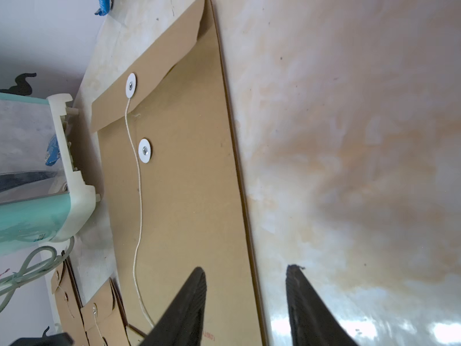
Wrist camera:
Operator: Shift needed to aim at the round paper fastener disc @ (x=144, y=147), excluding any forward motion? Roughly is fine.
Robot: left 11 cm, up 1 cm
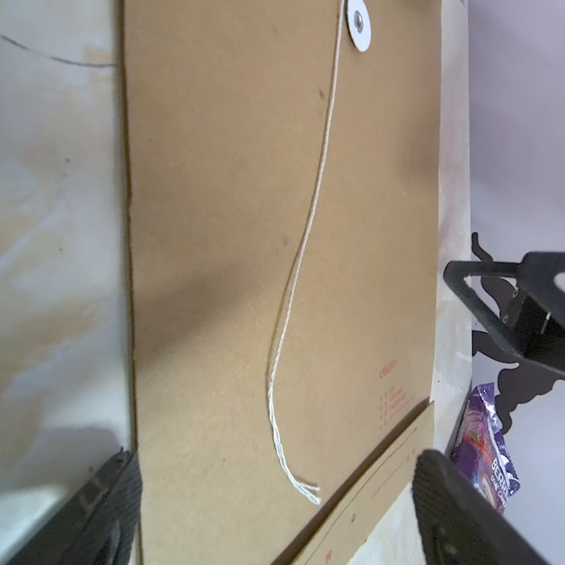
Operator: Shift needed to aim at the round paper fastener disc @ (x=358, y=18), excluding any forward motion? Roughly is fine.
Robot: right 4 cm, up 10 cm
